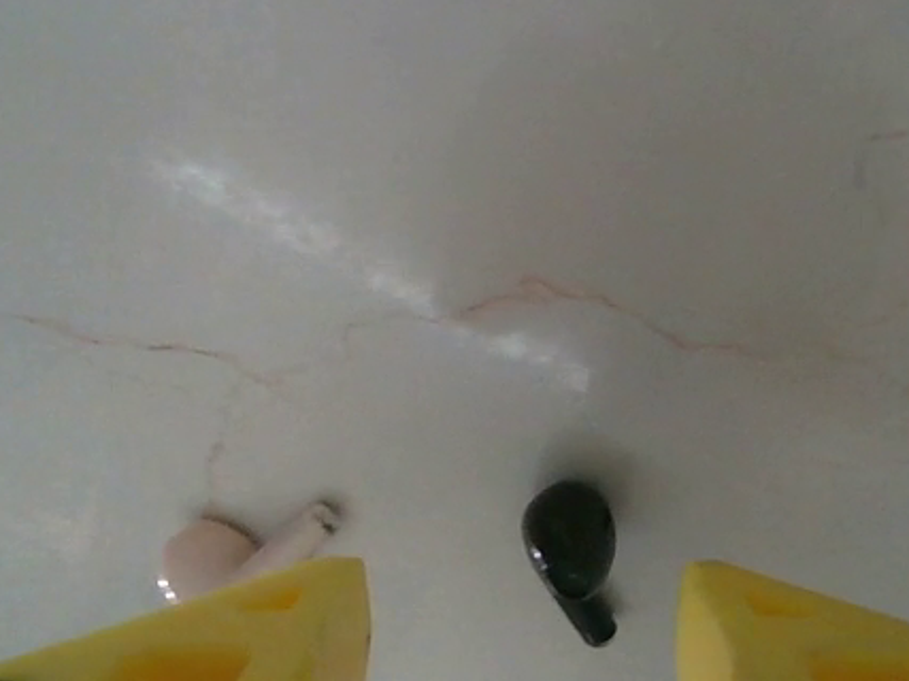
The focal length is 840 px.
forward gripper travel left to the black earbud: 21 mm
